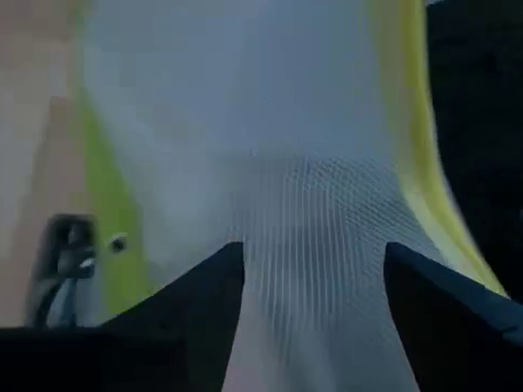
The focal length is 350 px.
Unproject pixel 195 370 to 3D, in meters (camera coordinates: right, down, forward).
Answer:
(-0.012, 0.032, 0.066)

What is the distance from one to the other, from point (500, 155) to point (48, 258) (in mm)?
376

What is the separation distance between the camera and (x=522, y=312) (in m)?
0.062

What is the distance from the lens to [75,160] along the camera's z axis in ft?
0.910

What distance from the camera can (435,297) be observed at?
0.074m

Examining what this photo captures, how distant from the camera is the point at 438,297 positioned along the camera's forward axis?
0.240 feet

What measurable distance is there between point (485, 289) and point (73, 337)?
7.6 cm

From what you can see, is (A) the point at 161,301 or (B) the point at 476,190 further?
(B) the point at 476,190

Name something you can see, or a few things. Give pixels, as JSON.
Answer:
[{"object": "mesh", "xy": [297, 218]}]

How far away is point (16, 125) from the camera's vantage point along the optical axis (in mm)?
276

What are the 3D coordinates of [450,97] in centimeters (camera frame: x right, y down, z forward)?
(16.8, -8.8, 30.4)

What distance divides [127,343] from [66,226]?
240 mm

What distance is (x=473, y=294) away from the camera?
6.9 centimetres

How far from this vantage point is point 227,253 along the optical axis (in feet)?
0.319

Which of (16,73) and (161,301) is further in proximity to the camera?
(16,73)

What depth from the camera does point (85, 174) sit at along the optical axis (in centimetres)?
27.4

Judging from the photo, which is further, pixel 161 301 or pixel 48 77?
pixel 48 77
